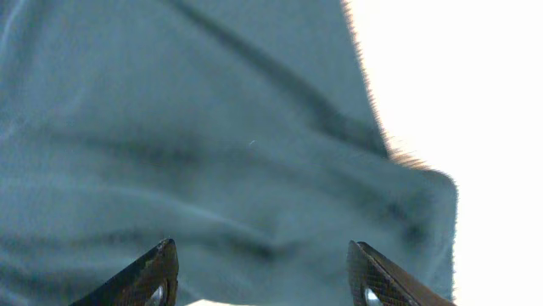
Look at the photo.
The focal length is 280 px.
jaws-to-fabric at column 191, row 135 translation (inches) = left by 2, up by 0 and forward by 4
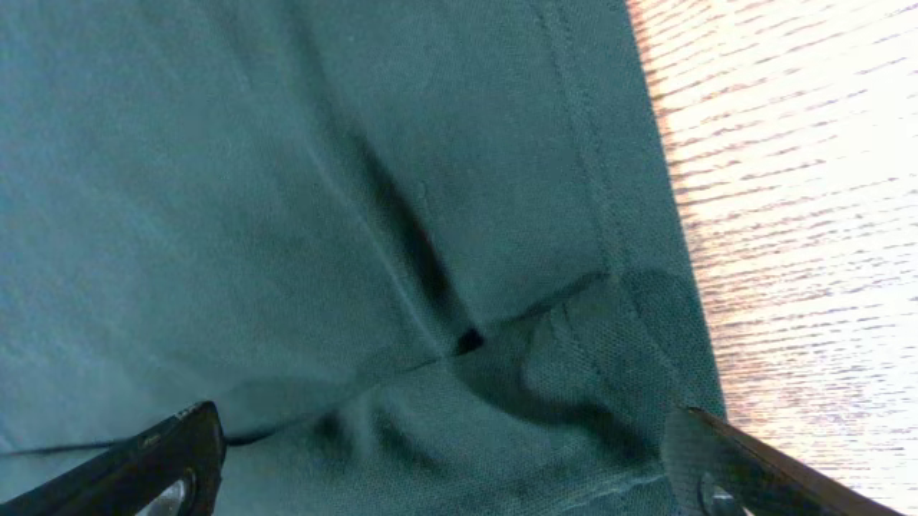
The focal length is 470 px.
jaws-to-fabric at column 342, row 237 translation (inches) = left by 1, up by 1 and forward by 3
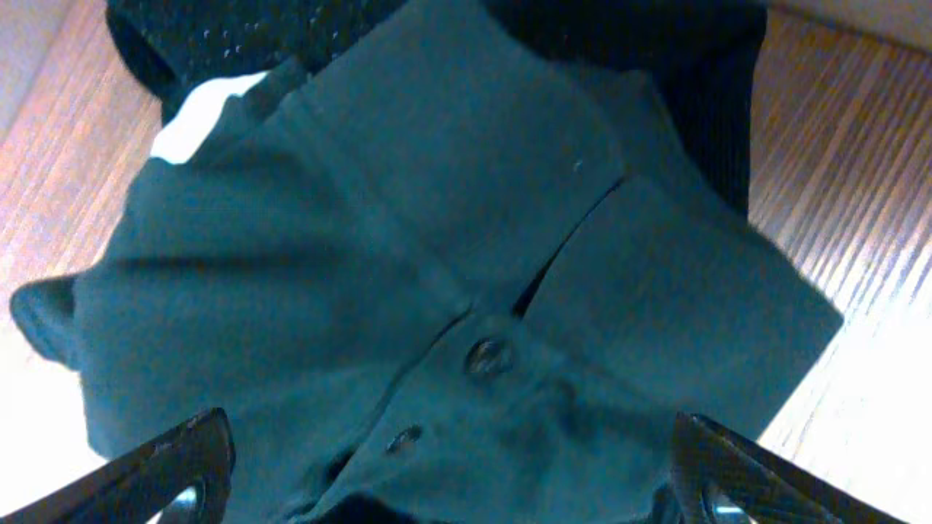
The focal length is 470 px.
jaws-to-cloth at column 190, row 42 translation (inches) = left by 6, up by 3 and forward by 8
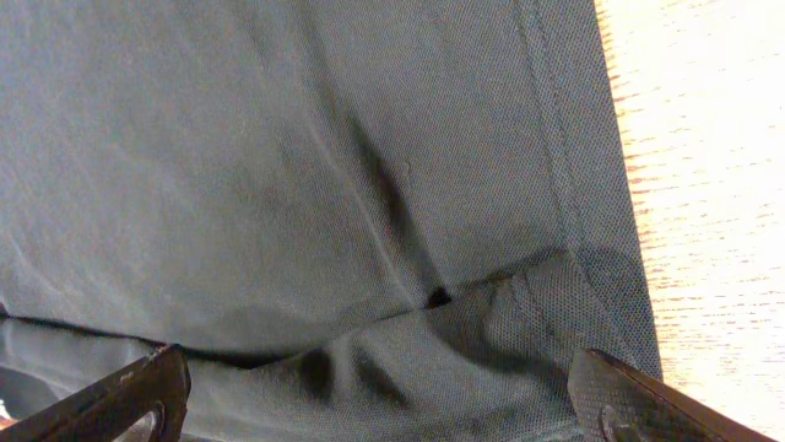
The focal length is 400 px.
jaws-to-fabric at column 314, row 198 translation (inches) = left by 1, up by 1 and forward by 3
